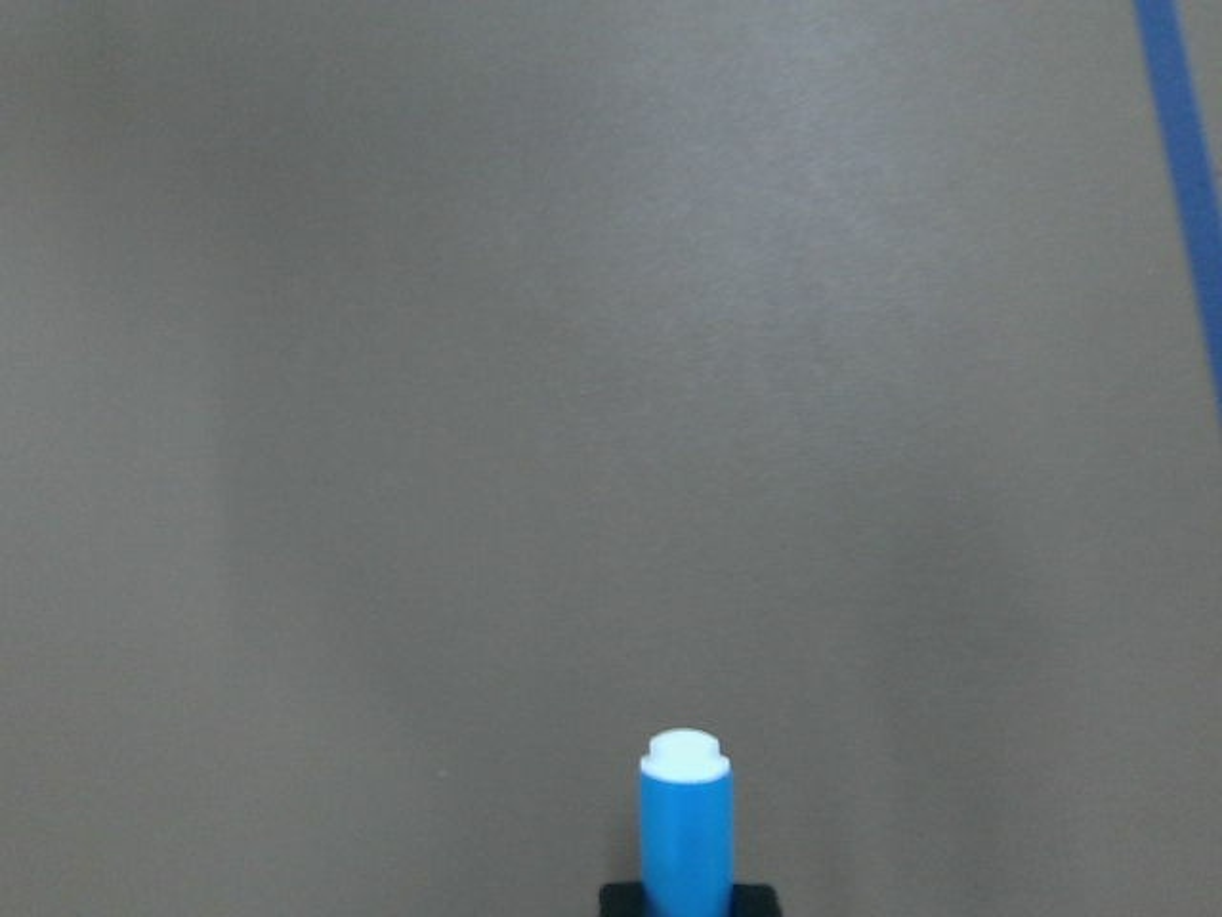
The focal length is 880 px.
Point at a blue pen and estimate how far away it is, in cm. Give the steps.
Pixel: (684, 768)
Endpoints: (642, 822), (732, 822)
Apparent size = 732 - 642 = 90 px
True size ~ 1.5 cm
Distance = focal length * true size / apparent size = 880 * 1.5 / 90 = 14.7 cm
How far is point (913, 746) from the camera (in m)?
0.191
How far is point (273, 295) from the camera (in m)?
0.217
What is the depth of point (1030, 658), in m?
0.192
